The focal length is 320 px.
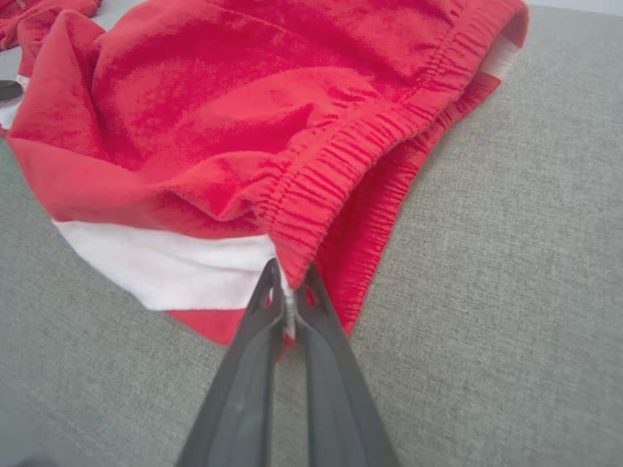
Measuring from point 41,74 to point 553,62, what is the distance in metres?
0.30

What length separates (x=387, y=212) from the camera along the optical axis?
13.8cm

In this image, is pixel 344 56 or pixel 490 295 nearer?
pixel 490 295

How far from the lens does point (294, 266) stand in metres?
0.09

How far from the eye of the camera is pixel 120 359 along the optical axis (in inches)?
4.80

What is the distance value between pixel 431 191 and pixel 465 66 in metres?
0.05

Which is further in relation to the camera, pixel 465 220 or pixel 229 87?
pixel 229 87

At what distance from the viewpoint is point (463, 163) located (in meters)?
0.15

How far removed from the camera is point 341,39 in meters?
0.14

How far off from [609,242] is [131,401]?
0.19 meters

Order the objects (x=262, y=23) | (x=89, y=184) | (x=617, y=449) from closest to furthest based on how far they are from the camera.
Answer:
(x=617, y=449) < (x=89, y=184) < (x=262, y=23)

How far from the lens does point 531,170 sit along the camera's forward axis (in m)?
0.15

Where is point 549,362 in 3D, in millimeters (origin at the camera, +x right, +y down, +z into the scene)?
(79, 43, 102)

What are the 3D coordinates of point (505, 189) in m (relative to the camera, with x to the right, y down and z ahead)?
(0.085, -0.019, 0.143)

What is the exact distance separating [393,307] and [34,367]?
15.5cm

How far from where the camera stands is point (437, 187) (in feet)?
0.48

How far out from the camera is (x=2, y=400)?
0.12 metres
